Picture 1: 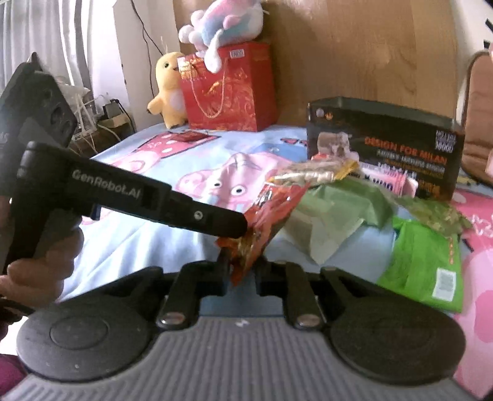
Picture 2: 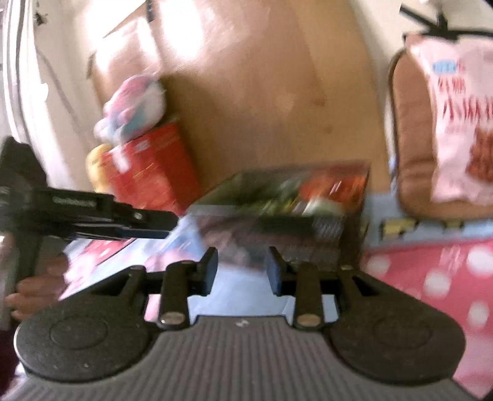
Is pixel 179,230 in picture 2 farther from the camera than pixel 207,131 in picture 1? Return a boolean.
false
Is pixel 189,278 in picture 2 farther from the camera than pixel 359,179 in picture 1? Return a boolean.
false
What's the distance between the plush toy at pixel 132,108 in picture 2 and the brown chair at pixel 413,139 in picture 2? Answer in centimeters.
about 51.2 centimetres
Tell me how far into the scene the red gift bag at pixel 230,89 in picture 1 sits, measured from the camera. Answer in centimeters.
about 45.2 centimetres
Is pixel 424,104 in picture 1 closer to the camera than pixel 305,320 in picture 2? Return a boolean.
false
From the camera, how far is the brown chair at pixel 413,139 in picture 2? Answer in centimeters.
about 29.0 centimetres
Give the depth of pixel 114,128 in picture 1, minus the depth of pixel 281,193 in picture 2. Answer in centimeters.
34.3 centimetres
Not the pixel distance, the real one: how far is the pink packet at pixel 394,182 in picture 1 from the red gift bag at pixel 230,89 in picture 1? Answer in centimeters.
about 37.7 centimetres
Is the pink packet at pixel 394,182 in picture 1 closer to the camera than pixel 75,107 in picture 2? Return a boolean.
true
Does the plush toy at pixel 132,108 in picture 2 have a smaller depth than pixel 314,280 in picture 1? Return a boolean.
false
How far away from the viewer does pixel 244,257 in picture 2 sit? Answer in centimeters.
about 25.2 centimetres
